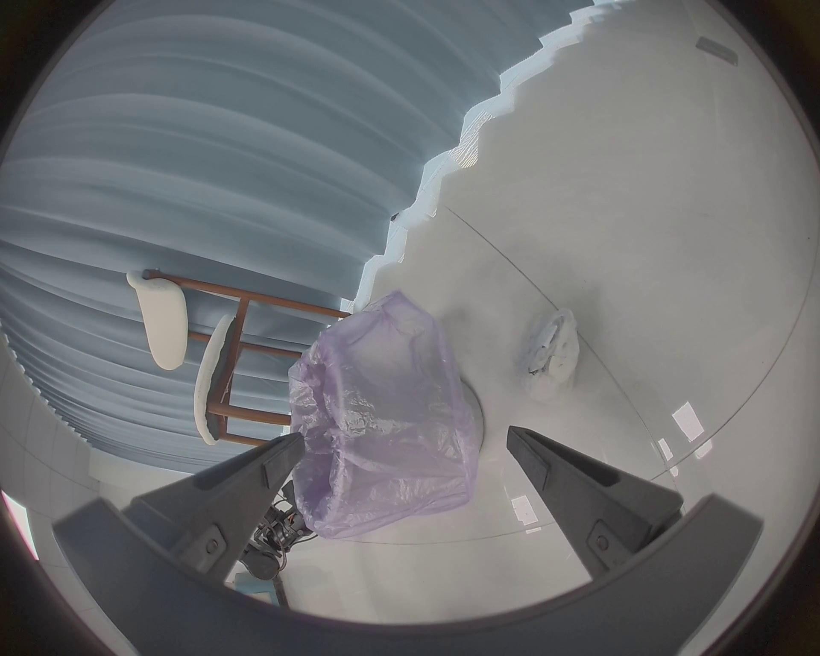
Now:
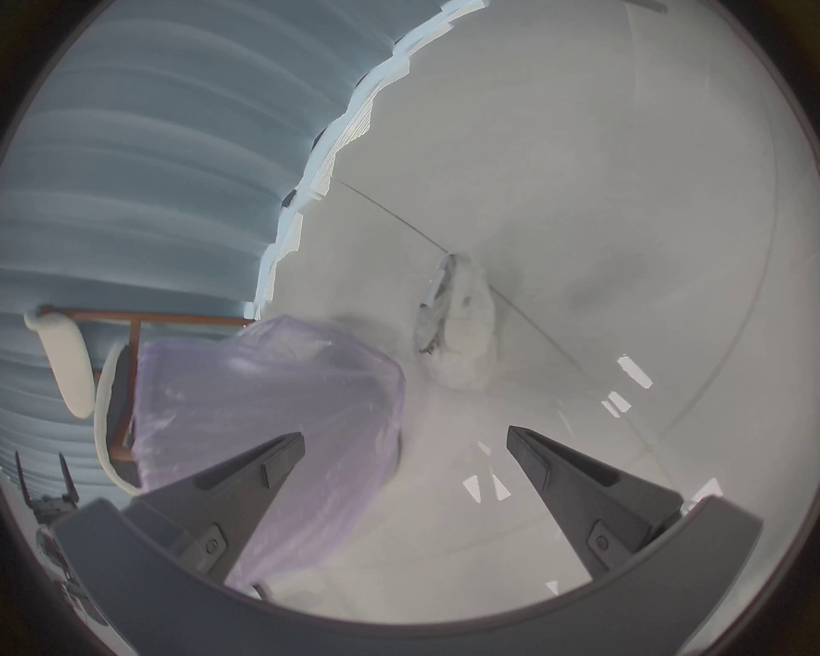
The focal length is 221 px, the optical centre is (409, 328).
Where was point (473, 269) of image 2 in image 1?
[572, 324]
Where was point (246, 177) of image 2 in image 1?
[360, 191]
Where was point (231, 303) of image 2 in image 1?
[332, 298]
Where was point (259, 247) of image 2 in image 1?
[365, 254]
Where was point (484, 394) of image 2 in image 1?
[558, 410]
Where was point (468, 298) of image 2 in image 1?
[566, 343]
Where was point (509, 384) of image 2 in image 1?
[579, 405]
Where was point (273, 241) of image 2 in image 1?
[381, 252]
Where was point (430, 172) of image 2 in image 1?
[538, 225]
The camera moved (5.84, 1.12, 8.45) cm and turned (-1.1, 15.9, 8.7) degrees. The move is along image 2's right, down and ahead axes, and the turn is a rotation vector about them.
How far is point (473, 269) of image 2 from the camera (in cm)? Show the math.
Match in image 1: (572, 324)
Lens distortion: too large to triangulate
Depth ~ 14.1 cm
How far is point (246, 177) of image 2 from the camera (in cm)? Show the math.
Match in image 1: (360, 191)
Lens distortion: too large to triangulate
Depth ~ 39.4 cm
